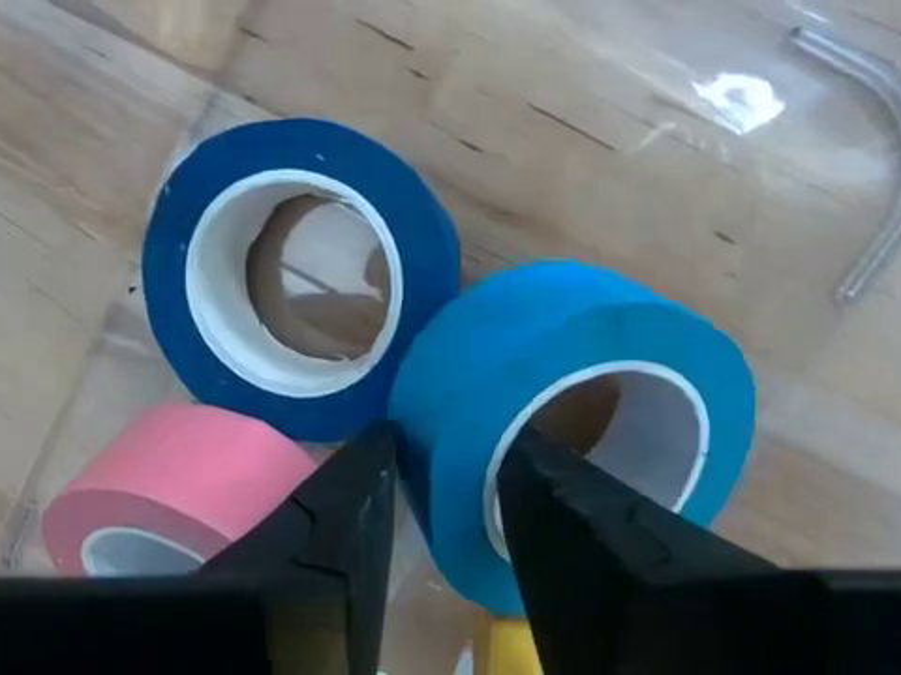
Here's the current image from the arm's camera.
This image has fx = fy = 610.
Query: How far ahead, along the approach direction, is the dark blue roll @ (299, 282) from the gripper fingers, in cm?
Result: approximately 4.1 centimetres
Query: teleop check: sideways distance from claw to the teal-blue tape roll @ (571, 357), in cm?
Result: 1.5 centimetres right
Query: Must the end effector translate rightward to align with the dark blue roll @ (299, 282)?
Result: no
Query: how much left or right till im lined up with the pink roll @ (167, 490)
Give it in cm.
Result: 4.9 centimetres left
